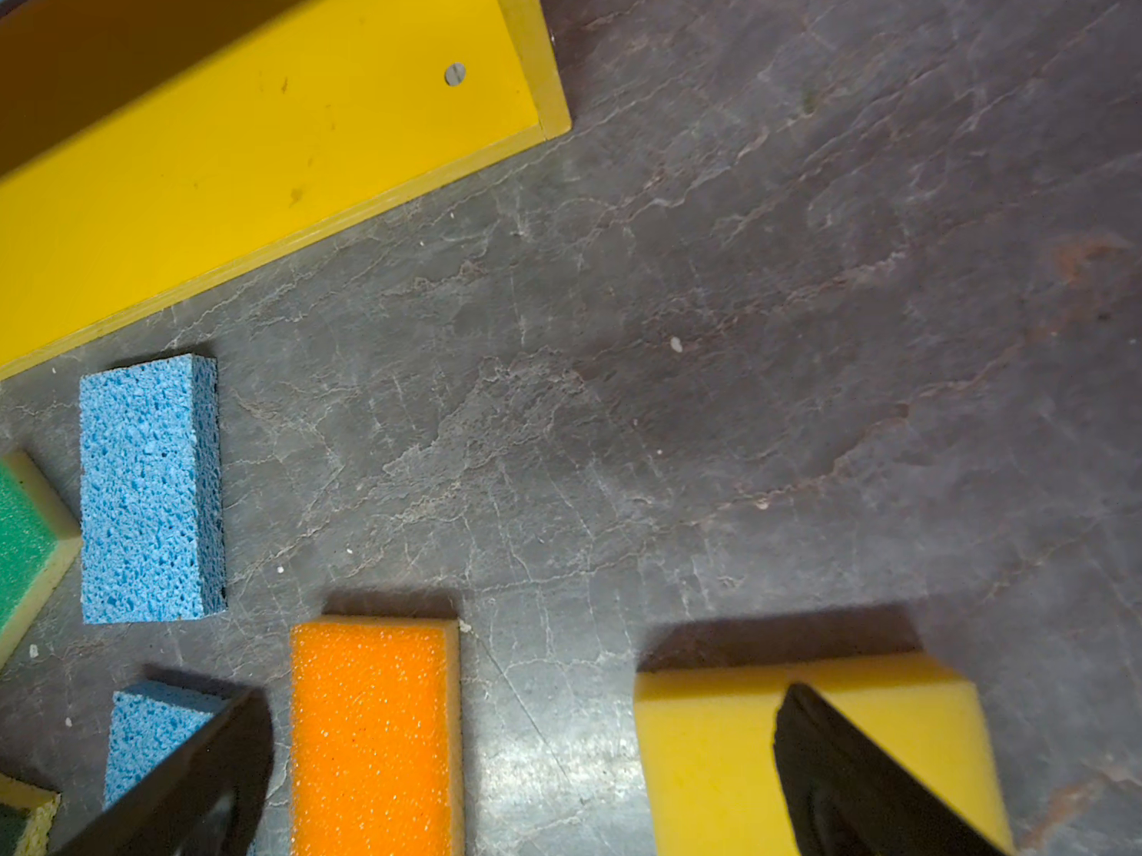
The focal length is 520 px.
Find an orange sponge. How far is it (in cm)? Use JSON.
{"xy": [374, 760], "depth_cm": 20.4}
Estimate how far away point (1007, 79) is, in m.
0.180
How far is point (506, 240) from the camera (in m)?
0.227
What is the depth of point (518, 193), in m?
0.227
